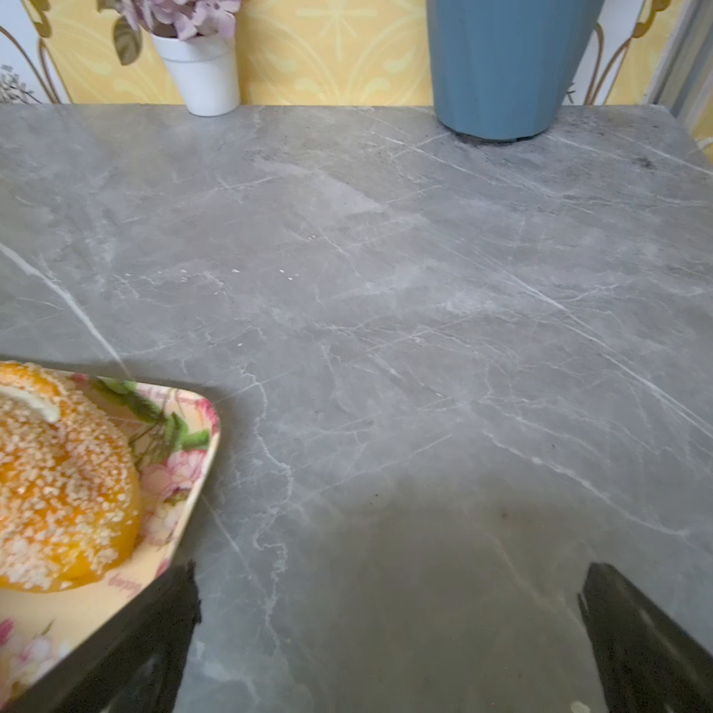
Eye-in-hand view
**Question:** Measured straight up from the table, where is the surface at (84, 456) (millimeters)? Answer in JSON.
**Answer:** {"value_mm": 34}

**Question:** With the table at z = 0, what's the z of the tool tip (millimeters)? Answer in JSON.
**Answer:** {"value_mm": 63}

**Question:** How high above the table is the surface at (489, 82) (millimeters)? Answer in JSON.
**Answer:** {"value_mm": 45}

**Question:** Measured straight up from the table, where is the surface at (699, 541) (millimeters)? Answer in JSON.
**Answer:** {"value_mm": 0}

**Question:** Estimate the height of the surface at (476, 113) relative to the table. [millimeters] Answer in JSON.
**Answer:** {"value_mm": 21}

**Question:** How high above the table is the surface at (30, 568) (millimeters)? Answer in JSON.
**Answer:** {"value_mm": 29}

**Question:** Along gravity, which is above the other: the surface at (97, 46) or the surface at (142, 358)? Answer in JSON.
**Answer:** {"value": "surface at (97, 46)"}

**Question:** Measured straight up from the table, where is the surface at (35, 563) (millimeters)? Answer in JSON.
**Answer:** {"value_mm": 29}

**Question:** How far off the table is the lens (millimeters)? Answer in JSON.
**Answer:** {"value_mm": 168}

